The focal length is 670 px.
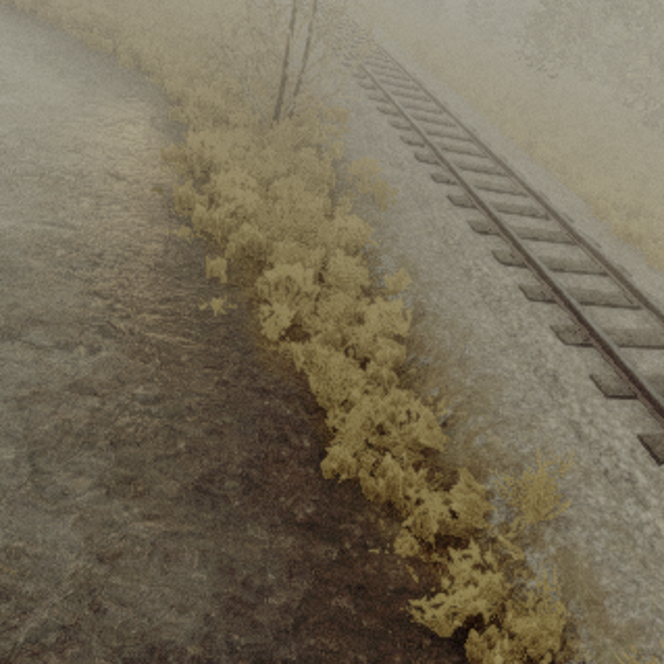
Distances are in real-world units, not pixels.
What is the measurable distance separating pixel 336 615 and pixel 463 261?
5.55 metres

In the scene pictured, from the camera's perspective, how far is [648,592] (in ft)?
17.3

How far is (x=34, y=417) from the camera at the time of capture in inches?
259

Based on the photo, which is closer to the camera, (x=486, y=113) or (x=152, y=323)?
(x=152, y=323)

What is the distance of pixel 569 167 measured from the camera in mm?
16183

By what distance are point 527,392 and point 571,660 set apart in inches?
113

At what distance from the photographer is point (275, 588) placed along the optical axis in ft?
18.1

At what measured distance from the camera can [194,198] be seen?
1029 cm

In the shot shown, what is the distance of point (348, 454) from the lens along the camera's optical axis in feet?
21.0

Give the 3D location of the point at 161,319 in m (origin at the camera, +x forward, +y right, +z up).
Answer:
(8.05, -1.84, 0.19)

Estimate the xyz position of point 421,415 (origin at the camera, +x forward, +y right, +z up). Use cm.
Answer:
(670, 92, -80)

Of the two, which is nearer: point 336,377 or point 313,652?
point 313,652

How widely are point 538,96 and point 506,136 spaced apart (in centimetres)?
829

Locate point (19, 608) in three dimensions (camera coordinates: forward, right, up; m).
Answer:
(5.17, -1.99, -1.78)

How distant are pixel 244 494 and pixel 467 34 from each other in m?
32.8

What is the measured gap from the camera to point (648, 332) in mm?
8594

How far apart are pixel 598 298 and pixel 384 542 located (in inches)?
201

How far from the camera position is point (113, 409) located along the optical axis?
6.80m

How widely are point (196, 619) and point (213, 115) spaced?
34.2ft

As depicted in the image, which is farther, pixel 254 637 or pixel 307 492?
pixel 307 492

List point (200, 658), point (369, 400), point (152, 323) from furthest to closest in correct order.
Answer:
point (152, 323), point (369, 400), point (200, 658)

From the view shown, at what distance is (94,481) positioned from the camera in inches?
240

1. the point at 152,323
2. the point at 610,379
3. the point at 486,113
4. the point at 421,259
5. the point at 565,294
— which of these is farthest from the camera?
the point at 486,113
